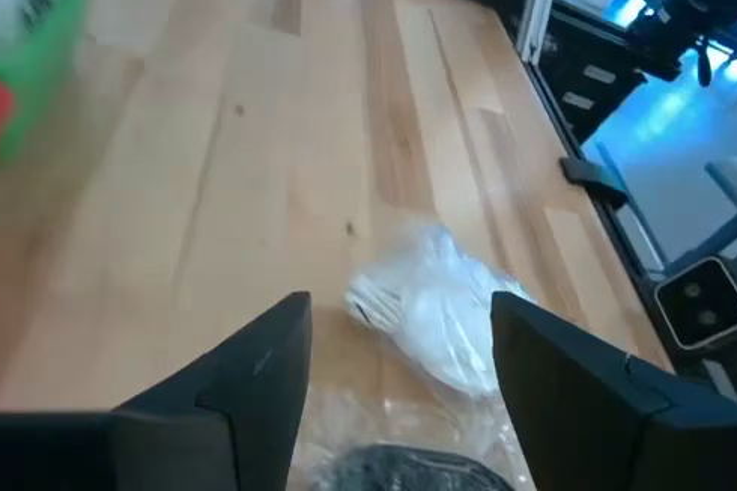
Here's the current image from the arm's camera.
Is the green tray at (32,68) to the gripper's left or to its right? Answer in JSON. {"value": "left"}
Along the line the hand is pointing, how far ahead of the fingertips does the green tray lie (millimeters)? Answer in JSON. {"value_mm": 78}
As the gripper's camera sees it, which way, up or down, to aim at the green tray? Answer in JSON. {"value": "up"}
